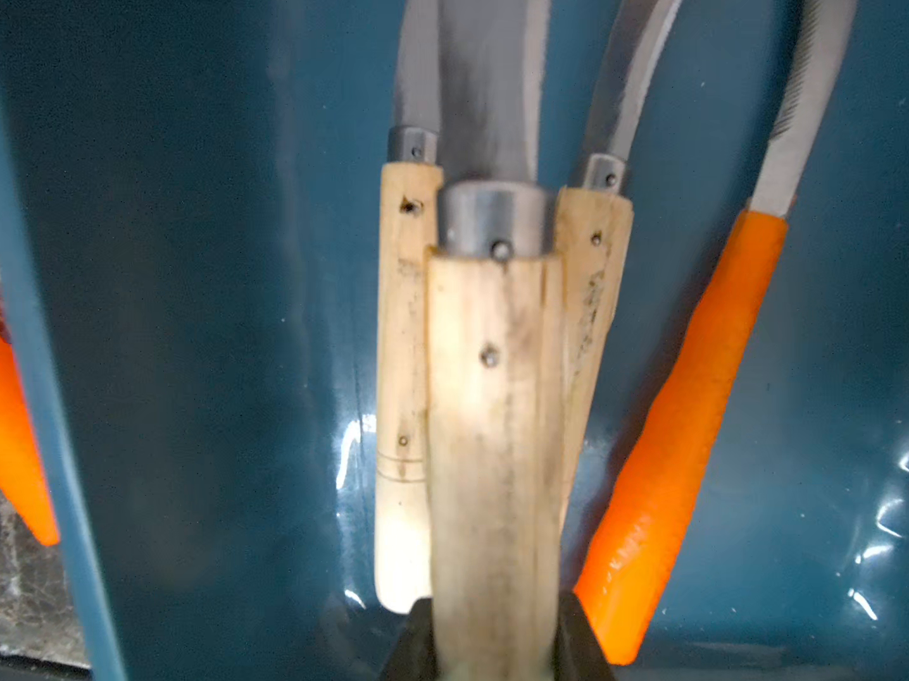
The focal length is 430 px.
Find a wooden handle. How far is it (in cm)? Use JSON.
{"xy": [411, 181], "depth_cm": 11.3}
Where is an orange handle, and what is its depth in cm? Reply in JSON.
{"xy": [644, 527], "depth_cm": 13.8}
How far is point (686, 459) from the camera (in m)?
0.13
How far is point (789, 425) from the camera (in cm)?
14.9
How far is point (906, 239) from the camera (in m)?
0.14
